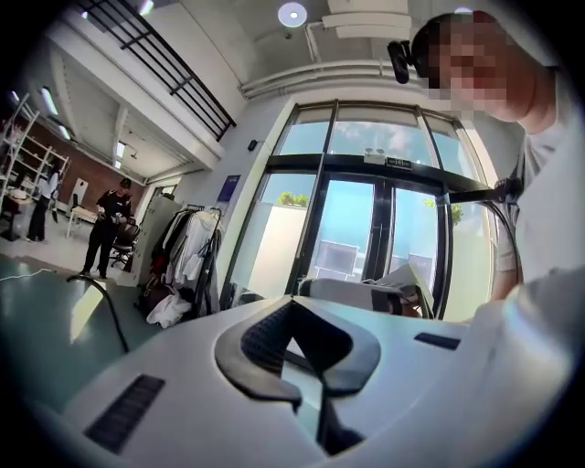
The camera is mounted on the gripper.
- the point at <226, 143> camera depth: 2.41 m
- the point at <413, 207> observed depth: 1.37 m
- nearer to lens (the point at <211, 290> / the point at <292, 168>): The point at <211, 290>
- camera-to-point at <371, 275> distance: 1.33 m
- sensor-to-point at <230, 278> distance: 1.90 m
